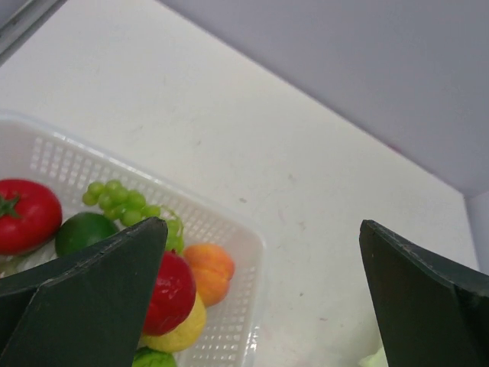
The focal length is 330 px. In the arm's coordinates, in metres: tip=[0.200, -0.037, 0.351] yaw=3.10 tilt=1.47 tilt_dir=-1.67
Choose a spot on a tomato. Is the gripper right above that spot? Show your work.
Tomato: pixel (10, 215)
Going straight down, the gripper lands at: (116, 329)
Offset right in the picture ≈ -0.134 m
Offset up in the picture ≈ 0.079 m
Picture right, in the arm's axes = (cos(yaw), sin(yaw)) = (cos(3.10), sin(3.10)) = (-0.999, 0.042)
Picture up, in the arm's axes = (-sin(yaw), cos(yaw)) = (-0.042, -0.999)
Move = offset right · picture right + offset up · picture up = -0.134 · (-0.999, 0.042) + 0.079 · (-0.042, -0.999) = (0.131, -0.085) m
Target = tip + move = (0.200, -0.037) + (0.131, -0.085) = (0.331, -0.122) m
Distance to move = √(0.131² + (-0.085)²) = 0.156 m
Lined up (within 0.02 m)? 0.156 ≥ 0.02, so no
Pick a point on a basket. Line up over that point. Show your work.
Basket: pixel (256, 245)
Going straight down, the gripper lands at: (116, 329)
Offset right in the picture ≈ 0.128 m
Offset up in the picture ≈ 0.102 m
Picture right, in the arm's axes = (cos(yaw), sin(yaw)) = (cos(3.10), sin(3.10)) = (-0.999, 0.042)
Picture up, in the arm's axes = (-sin(yaw), cos(yaw)) = (-0.042, -0.999)
Move = offset right · picture right + offset up · picture up = 0.128 · (-0.999, 0.042) + 0.102 · (-0.042, -0.999) = (-0.132, -0.097) m
Target = tip + move = (0.200, -0.037) + (-0.132, -0.097) = (0.068, -0.134) m
Distance to move = √((-0.132)² + (-0.097)²) = 0.164 m
Lined up to begin with (within 0.02 m)? 0.164 ≥ 0.02, so no
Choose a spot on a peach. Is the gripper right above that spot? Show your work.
Peach: pixel (210, 271)
Going straight down, the gripper lands at: (116, 329)
Offset right in the picture ≈ 0.077 m
Offset up in the picture ≈ 0.063 m
Picture right, in the arm's axes = (cos(yaw), sin(yaw)) = (cos(3.10), sin(3.10)) = (-0.999, 0.042)
Picture up, in the arm's axes = (-sin(yaw), cos(yaw)) = (-0.042, -0.999)
Move = offset right · picture right + offset up · picture up = 0.077 · (-0.999, 0.042) + 0.063 · (-0.042, -0.999) = (-0.080, -0.060) m
Target = tip + move = (0.200, -0.037) + (-0.080, -0.060) = (0.120, -0.097) m
Distance to move = √((-0.080)² + (-0.060)²) = 0.100 m
Lined up (within 0.02 m)? 0.100 ≥ 0.02, so no
